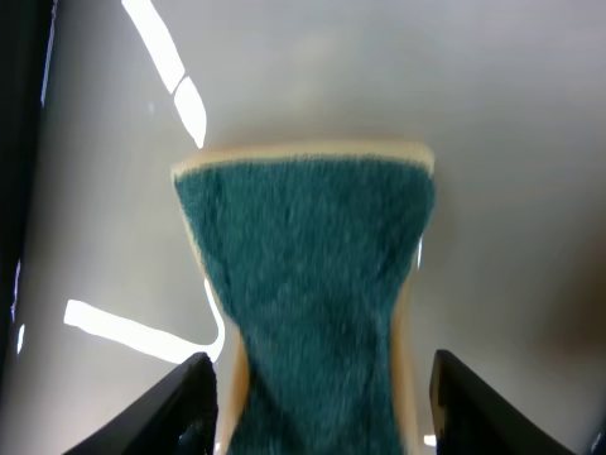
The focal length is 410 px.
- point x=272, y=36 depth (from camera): 10 cm
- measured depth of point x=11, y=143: 10 cm
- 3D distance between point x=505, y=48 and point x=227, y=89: 7 cm
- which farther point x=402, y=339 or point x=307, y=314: point x=402, y=339
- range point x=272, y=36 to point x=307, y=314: 7 cm
